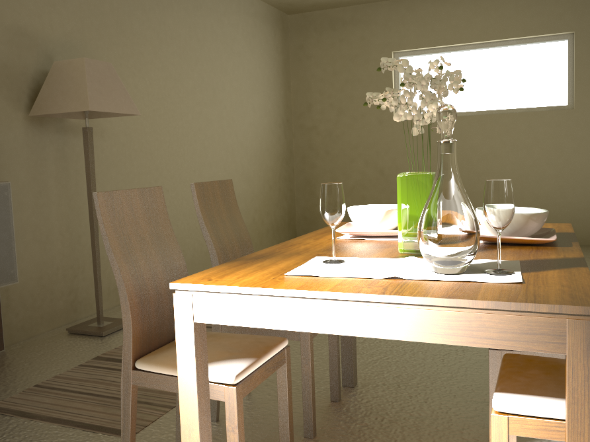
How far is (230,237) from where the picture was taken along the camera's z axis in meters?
2.56

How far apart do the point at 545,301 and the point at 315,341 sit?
245 cm

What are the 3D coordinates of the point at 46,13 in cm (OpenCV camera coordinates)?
(-167, -140, 391)

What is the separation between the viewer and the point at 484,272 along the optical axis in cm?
149

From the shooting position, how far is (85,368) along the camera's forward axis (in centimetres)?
321

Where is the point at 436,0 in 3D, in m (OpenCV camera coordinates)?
(1.68, -2.62, 6.94)

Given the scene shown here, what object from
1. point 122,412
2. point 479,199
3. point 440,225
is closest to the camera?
point 440,225

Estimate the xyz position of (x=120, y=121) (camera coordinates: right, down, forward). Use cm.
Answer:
(-138, -79, 462)

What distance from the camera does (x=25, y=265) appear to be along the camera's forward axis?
149 inches

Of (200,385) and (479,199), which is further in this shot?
(479,199)

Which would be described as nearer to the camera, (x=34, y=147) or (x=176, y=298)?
(x=176, y=298)

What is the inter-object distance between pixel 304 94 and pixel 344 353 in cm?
541

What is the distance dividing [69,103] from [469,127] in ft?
15.9

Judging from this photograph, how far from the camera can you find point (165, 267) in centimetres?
207

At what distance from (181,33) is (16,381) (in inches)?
138

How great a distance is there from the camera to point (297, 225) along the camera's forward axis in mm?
7965

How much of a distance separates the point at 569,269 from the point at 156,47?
4.33m

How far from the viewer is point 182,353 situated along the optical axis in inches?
60.7

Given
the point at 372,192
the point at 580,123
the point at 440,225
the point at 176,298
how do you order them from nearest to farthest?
the point at 440,225
the point at 176,298
the point at 580,123
the point at 372,192

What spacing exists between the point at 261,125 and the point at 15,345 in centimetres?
403

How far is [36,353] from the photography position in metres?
3.51

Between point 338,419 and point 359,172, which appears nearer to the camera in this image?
point 338,419

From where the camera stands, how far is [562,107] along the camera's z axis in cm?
664
